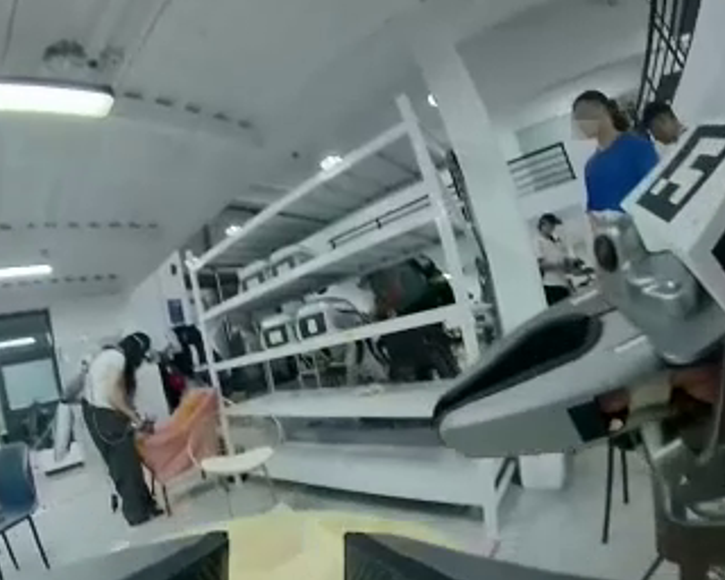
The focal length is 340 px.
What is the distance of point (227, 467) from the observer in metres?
1.534

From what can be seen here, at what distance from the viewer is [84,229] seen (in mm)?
3107

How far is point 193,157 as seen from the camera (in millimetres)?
2881

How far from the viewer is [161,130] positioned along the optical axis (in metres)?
2.149

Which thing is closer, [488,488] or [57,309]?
[488,488]

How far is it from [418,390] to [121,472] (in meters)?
2.174

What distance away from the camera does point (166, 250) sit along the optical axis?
4.066 m

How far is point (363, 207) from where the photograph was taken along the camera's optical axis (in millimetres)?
2493

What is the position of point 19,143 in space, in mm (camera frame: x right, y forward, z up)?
(-2335, 1681, 1240)

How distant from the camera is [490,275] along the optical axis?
1.879 metres

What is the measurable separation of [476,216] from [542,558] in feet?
5.425

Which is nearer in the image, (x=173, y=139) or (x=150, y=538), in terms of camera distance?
(x=150, y=538)

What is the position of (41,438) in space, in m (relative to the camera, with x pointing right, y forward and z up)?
(-4.561, 3.196, -1.956)

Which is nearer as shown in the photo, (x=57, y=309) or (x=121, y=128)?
(x=121, y=128)

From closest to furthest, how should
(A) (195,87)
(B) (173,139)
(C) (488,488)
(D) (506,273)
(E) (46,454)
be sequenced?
(C) (488,488)
(D) (506,273)
(A) (195,87)
(B) (173,139)
(E) (46,454)

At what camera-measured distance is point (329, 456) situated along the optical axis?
7.317 ft

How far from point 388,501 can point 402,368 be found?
0.941 m

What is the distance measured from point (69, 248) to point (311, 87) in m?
3.313

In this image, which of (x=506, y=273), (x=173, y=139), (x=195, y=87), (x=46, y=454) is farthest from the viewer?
(x=46, y=454)

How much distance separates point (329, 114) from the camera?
2608 mm

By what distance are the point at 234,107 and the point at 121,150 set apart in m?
0.993

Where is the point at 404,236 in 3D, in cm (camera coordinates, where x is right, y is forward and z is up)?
(21.1, 177.7, 26.8)

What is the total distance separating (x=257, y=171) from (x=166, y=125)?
3.330 feet
